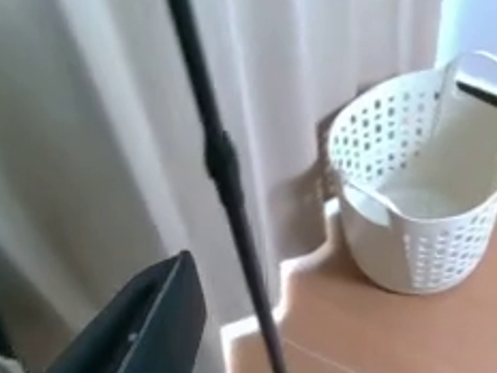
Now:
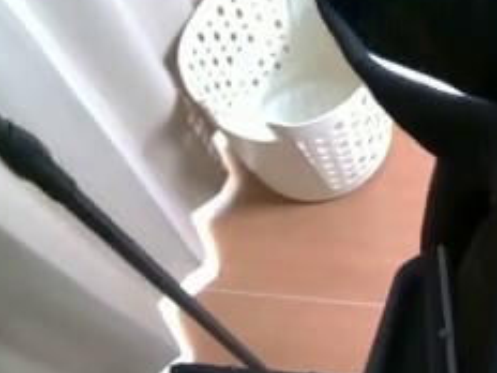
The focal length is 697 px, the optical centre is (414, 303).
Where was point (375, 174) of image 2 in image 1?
[453, 288]
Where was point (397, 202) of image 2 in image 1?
[461, 319]
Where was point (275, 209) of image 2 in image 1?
[355, 284]
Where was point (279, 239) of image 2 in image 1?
[349, 312]
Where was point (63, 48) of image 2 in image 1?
[254, 91]
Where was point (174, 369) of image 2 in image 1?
out of view
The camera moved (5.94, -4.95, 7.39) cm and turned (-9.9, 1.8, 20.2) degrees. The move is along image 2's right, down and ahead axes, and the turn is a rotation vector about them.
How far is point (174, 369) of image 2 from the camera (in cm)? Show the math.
Match in image 1: out of view, so can't triangulate
Depth ≈ 130.3 cm
